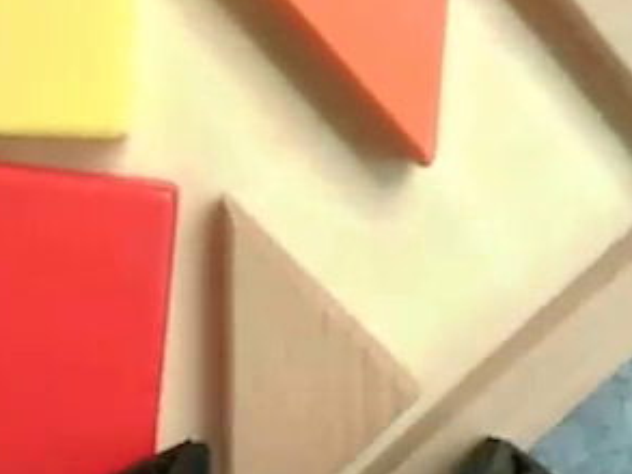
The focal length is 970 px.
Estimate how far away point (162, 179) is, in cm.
12.1
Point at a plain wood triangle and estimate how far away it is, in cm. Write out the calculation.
Pixel: (318, 386)
Opposite edges: (226, 381), (412, 379)
Size in pixels = √((412 − 226)² + (381 − 379)²) = 186 px
Real size ≈ 2.4 cm
Depth = focal length × real size ÷ size in pixels = 970 × 2.4 ÷ 186 = 12.5 cm
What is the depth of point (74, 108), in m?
0.11
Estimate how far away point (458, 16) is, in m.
0.12
